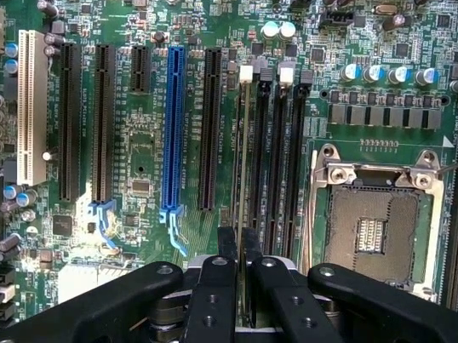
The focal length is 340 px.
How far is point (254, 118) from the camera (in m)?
0.19
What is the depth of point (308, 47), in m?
0.18
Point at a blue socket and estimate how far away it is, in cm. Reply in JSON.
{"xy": [174, 129], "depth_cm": 18.5}
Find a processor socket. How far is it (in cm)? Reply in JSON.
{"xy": [372, 233], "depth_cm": 18.9}
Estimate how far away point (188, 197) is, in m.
0.19
